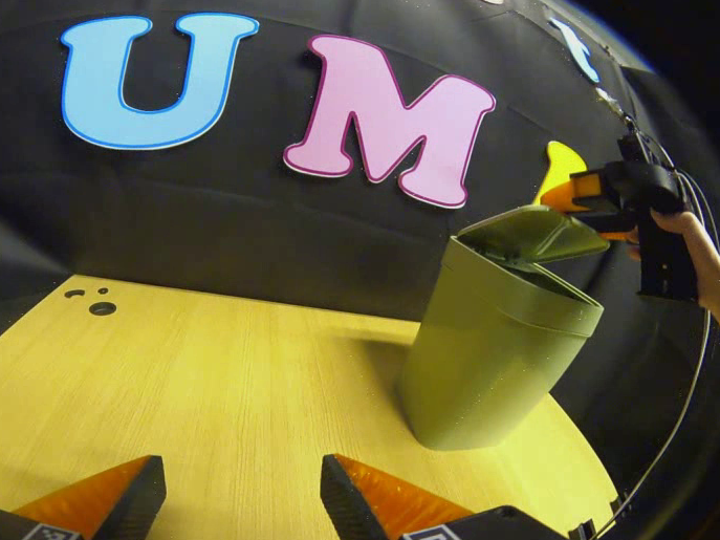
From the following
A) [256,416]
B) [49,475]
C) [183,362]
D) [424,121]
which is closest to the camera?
[49,475]

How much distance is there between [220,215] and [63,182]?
1.029ft

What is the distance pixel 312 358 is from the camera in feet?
1.858

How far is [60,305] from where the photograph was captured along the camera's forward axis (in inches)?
17.66

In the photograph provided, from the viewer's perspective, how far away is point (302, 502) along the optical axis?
11.00 inches

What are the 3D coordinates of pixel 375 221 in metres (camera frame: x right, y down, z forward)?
(0.033, -0.102, 0.631)

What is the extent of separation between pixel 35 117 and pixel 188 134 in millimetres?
301

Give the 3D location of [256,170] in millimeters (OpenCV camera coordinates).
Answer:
(-161, -194, 525)

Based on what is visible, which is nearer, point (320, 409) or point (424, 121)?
point (320, 409)

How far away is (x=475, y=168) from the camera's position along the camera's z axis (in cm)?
61.8

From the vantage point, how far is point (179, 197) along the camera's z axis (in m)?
0.511

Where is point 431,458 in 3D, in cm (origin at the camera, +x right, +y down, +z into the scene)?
(12.8, 29.2, 41.1)

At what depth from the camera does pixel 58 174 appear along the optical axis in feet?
1.314

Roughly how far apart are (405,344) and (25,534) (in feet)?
2.383

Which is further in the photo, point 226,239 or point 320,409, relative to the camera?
point 226,239

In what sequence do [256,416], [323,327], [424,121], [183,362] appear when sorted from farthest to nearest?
[323,327] → [424,121] → [183,362] → [256,416]

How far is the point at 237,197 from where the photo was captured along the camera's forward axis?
0.542 meters

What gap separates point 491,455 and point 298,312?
19.98 inches

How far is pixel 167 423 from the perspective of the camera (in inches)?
12.44

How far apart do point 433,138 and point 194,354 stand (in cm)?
59.6

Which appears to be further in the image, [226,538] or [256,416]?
[256,416]

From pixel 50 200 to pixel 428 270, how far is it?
778mm

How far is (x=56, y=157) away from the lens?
38.3 centimetres
